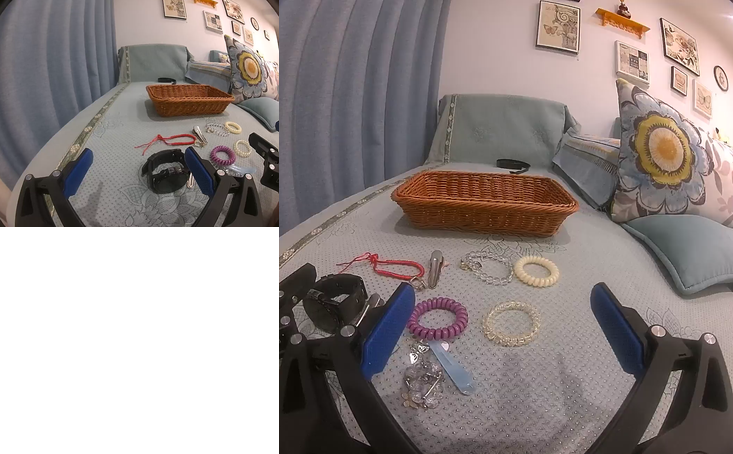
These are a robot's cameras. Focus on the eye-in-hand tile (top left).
Input: The black watch seen at 165,172 is how far from the camera? [millimeters] No need to be exact.
Output: 118 mm
Input: The sofa cover seen at 111,127 is how far from the camera? [millimeters] No need to be exact.
Output: 296 mm
Input: The silver hair clip seen at 199,133 is how far from the camera? [millimeters] No need to be exact.
Output: 228 mm
Input: The spot at 201,170 is how far from the camera? [millimeters] No need to be exact.
Output: 71 mm
Input: The spot at 111,97 is how far from the camera? [millimeters] No need to be exact.
Output: 638 mm
Input: The spot at 115,54 is how far from the camera? [millimeters] No need to be exact.
Output: 1252 mm
Input: Who's farther from the camera here, the spot at 205,137 or the spot at 162,48?
Output: the spot at 162,48
Input: Tell me whether the spot at 94,145 is closer to the camera than the spot at 211,51. True or false?
Output: true
